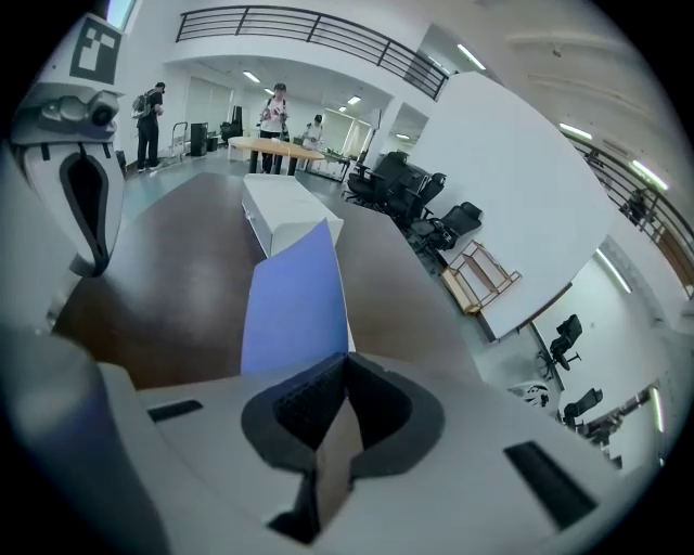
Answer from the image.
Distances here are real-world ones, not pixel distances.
Measure how far the spot at 415,239 and the spot at 200,255 are from each other. Roughly is fine.
9 feet
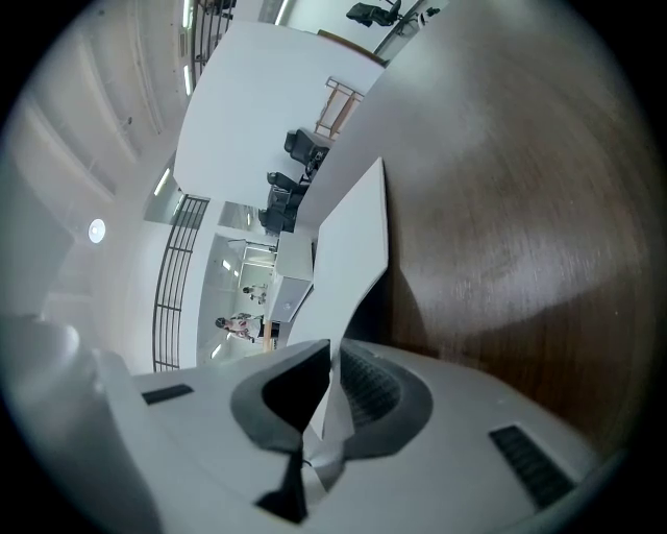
Measure how far the spot at 205,223 and the leaf at pixel 349,260 are from each other. Roughly is fine.
16 feet
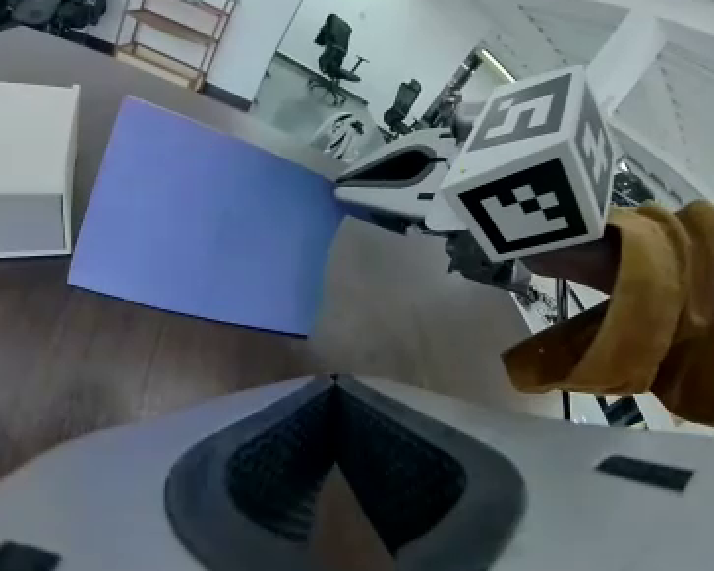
Measure how far the spot at 288,349 and the spot at 453,81 are from each other. Roughly is fine.
20 feet
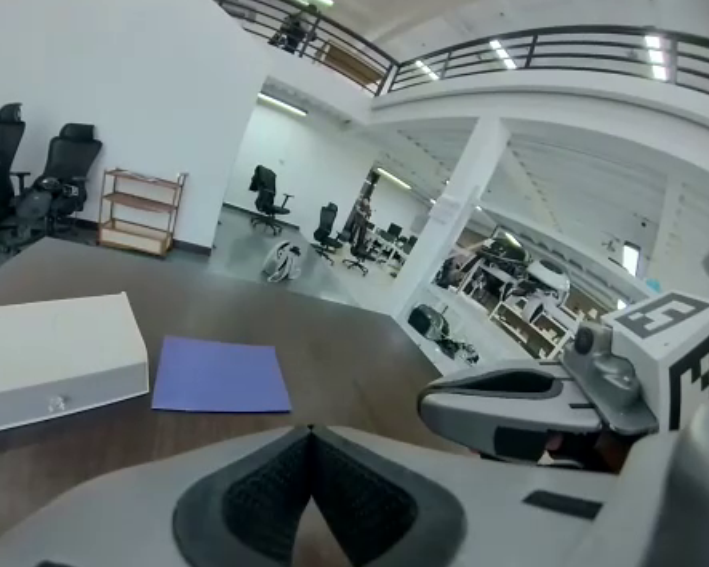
Measure how far the spot at 365,194 and the book at pixel 223,373 are from each other. Roughly is fine.
20 feet
